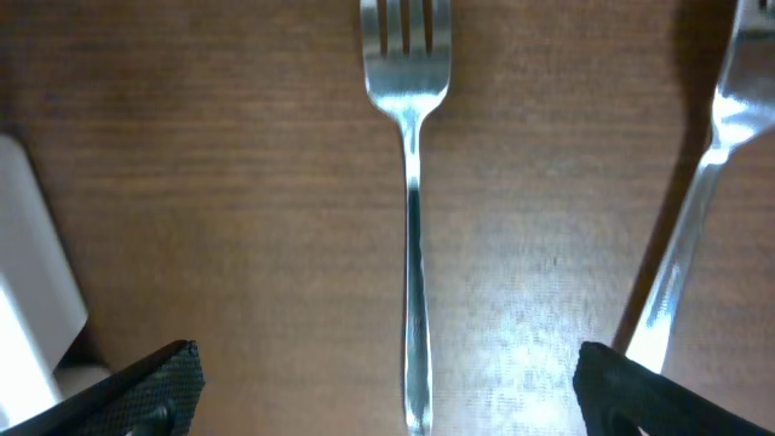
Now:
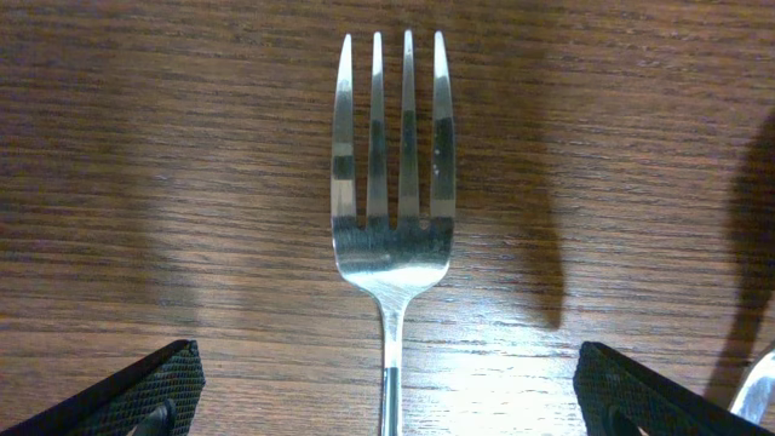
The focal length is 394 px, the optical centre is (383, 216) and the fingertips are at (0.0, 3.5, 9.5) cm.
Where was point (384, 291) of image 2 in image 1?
[403, 114]
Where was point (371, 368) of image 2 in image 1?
[397, 192]
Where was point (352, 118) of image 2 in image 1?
out of view
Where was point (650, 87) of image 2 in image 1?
out of view
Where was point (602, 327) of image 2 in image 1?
[579, 147]
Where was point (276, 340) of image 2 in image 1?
[323, 173]
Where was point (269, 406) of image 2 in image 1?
[319, 230]
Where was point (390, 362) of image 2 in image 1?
[411, 186]
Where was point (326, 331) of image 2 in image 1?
[360, 162]
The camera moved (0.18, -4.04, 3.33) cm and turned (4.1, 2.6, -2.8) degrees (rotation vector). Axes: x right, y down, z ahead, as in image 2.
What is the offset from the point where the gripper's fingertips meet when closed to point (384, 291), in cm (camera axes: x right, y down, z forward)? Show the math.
Match in image 1: (403, 114)
Lens distortion: small
Corrected for the turn = (403, 114) rotated by (-4.1, -2.6, 2.8) degrees = (389, 144)
Parallax in y = 144 − 291 = -147 px
Pixels from centre = 144 − 216 = -72 px
Depth = (focal length × move down − pixels from centre × move ahead) ÷ parallax = (394 × (-4.04) − (-72) × 3.33) ÷ (-147) = (-1591.76 − (-239.76)) ÷ (-147) = -1352 ÷ (-147) = 9.2 cm
Right of the camera = (x − centre x) × depth ÷ focal length = (384 − 383) × 9.2 ÷ 394 = 0.0 cm
Down from the camera = (y − centre y) × depth ÷ focal length = (291 − 216) × 9.2 ÷ 394 = 1.8 cm
Offset = (right, down, depth) − fingertips = (0.0, 1.8, 9.2) − (0.0, 3.5, 9.5) = (0.0, -1.7, -0.3) cm
Between the fingers? maybe
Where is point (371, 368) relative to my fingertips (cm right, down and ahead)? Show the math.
Match in image 1: (397, 192)
Lens distortion: small
Corrected for the turn = (397, 192) rotated by (-4.1, -2.6, 2.8) degrees = (380, 220)
Parallax in y = 220 − 368 = -148 px
Pixels from centre = 220 − 216 = 4 px
Depth = (focal length × move down − pixels from centre × move ahead) ÷ parallax = (394 × (-4.04) − 4 × 3.33) ÷ (-148) = (-1591.76 − 13.32) ÷ (-148) = -1605.08 ÷ (-148) = 10.8 cm
Right of the camera = (x − centre x) × depth ÷ focal length = (371 − 383) × 10.8 ÷ 394 = -0.3 cm
Down from the camera = (y − centre y) × depth ÷ focal length = (368 − 216) × 10.8 ÷ 394 = 4.2 cm
Offset = (right, down, depth) − fingertips = (-0.3, 4.2, 10.8) − (0.0, 3.5, 9.5) = (-0.3, 0.7, 1.3) cm
Between the fingers? maybe
